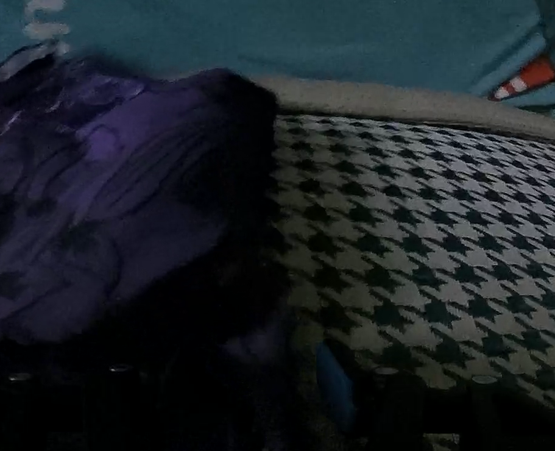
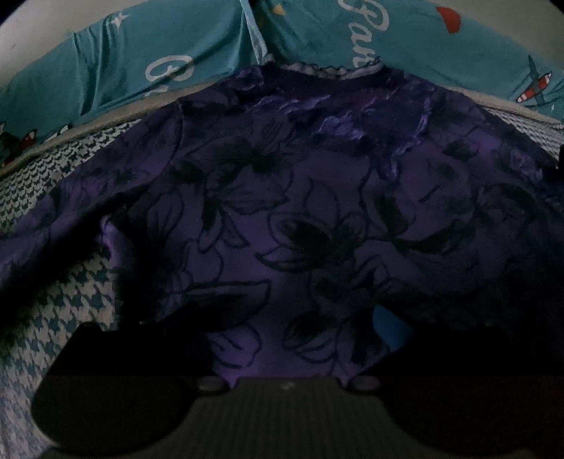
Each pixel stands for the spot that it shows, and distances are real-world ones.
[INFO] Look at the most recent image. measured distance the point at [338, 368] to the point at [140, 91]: 16 inches
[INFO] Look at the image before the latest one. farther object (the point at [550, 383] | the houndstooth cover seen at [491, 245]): the houndstooth cover seen at [491, 245]
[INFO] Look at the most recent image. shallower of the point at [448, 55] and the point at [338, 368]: the point at [338, 368]
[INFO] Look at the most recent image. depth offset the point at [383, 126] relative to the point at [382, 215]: 2 inches
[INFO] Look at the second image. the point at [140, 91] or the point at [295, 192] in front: the point at [295, 192]
